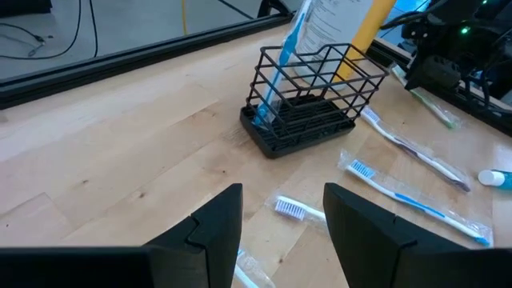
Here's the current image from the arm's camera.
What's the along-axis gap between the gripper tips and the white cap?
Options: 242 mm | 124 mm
242 mm
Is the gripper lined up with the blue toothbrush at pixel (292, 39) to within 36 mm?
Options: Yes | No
No
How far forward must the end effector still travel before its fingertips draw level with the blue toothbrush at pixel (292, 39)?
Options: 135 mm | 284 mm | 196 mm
196 mm
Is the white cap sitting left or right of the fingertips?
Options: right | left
right
